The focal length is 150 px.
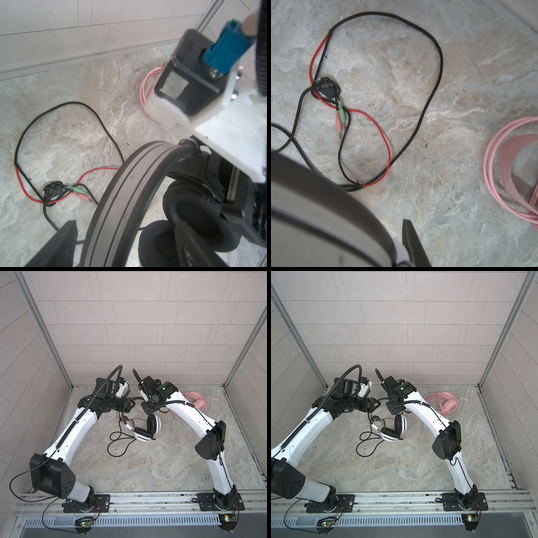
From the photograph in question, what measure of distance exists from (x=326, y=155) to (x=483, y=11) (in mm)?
387

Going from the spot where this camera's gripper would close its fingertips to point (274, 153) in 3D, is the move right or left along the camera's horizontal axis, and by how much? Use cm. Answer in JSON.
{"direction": "left", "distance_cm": 2.6}

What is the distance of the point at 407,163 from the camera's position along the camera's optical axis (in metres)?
0.282

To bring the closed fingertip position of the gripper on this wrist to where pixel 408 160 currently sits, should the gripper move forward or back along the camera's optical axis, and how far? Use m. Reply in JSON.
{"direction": "forward", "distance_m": 0.193}

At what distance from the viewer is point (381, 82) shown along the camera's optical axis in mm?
278

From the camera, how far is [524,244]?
323 millimetres

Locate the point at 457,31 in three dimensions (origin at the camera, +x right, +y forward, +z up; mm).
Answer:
(96, 307, 176)

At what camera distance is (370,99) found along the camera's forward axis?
27.3 centimetres

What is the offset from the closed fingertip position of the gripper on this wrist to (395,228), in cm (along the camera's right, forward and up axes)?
(-0.6, 18.5, -11.2)

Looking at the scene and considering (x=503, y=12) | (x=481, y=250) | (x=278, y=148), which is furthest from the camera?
(x=503, y=12)

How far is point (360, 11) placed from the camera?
275mm

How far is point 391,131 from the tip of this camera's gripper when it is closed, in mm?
198

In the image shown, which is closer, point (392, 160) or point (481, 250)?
point (392, 160)

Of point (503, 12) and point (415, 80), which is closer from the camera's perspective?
point (415, 80)

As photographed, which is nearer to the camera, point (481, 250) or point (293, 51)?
point (293, 51)

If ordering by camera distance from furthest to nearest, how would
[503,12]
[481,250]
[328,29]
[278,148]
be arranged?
[503,12], [481,250], [328,29], [278,148]

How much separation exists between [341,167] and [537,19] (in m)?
0.462

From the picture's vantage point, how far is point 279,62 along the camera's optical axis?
24.6 cm

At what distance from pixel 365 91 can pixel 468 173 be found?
0.807 ft

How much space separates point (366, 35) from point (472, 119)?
0.815ft

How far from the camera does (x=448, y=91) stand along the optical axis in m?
0.301

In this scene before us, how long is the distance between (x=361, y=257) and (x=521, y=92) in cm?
38.8

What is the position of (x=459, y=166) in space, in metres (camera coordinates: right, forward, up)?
(0.104, 0.301, -0.062)

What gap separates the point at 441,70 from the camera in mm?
295

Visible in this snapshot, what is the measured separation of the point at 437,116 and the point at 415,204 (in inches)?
6.35

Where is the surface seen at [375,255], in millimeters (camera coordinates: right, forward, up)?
(-10, 49, -39)

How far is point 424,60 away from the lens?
0.964 ft
